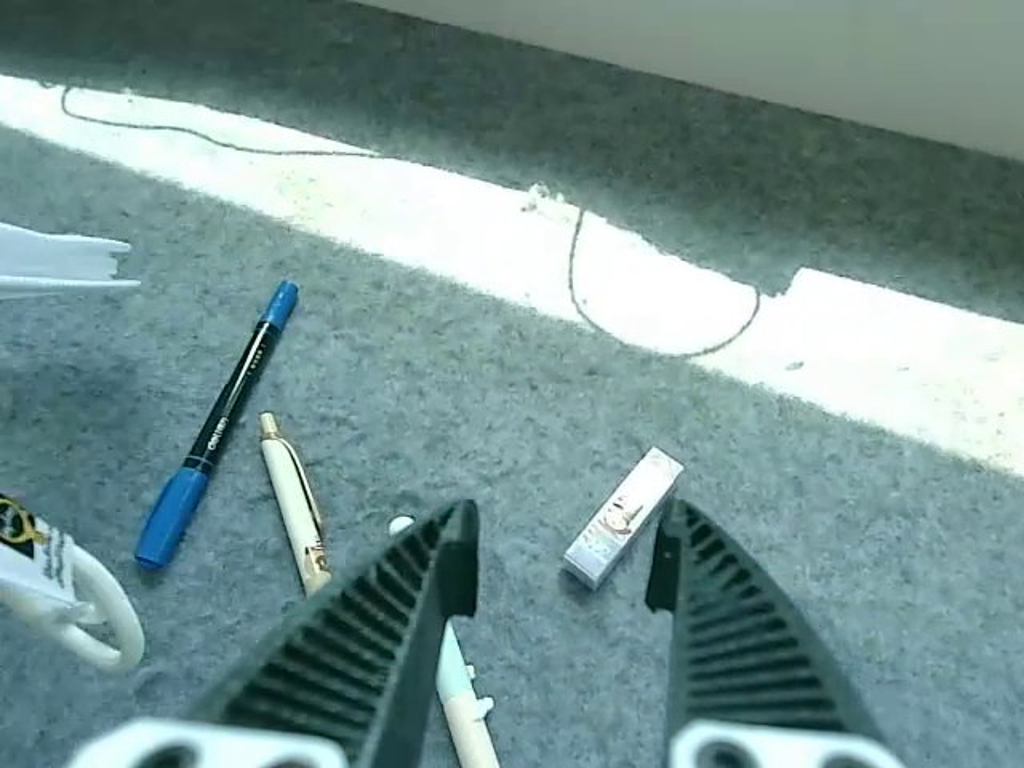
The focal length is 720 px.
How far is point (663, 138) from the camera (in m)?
0.409
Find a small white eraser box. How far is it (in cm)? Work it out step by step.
Position in the image: (621, 516)
Opposite edges: (576, 576), (671, 456)
Size in pixels = sqrt((671 - 576)**2 + (576 - 456)**2) = 153 px
Physical size ~ 6.3 cm
Depth = focal length * physical size / size in pixels = 720 * 6.3 / 153 = 29.6 cm
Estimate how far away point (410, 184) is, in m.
0.388
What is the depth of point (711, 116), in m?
0.419
